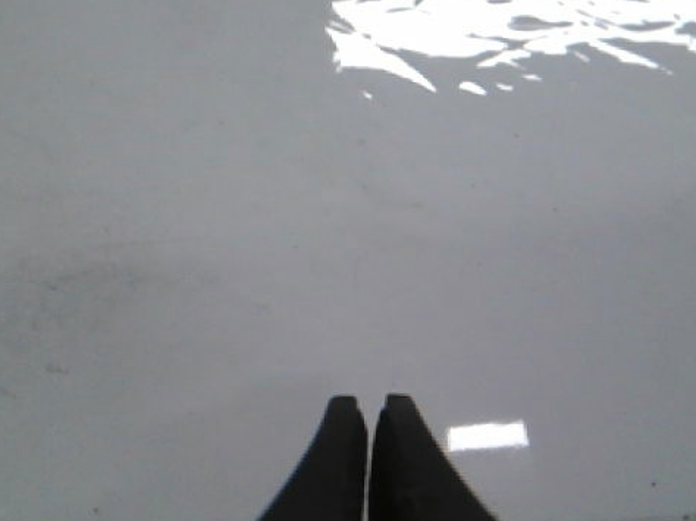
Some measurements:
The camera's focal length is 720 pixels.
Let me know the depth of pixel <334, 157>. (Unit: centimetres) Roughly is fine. 18
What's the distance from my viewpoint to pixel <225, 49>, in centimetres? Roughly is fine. 18
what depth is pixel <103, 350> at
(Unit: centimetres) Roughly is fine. 17
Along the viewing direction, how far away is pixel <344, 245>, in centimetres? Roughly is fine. 18
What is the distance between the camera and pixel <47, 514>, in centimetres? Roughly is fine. 17
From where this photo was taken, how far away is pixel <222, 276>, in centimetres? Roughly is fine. 18
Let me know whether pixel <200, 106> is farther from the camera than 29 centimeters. No
